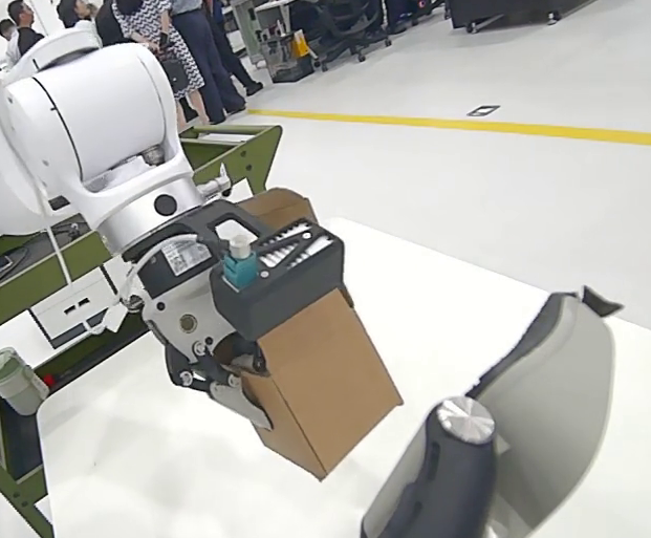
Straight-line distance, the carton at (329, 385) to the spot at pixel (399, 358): 25.5cm.
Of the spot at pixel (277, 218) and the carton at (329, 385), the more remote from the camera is the carton at (329, 385).
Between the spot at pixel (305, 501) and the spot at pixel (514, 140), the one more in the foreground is the spot at pixel (305, 501).
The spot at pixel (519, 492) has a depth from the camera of 9.2cm.
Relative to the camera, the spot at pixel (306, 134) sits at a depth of 342.5cm.
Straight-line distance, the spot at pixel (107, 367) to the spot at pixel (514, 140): 216.1cm.
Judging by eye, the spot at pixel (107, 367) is 74.4cm from the camera.
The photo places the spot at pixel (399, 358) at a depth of 59.1cm.
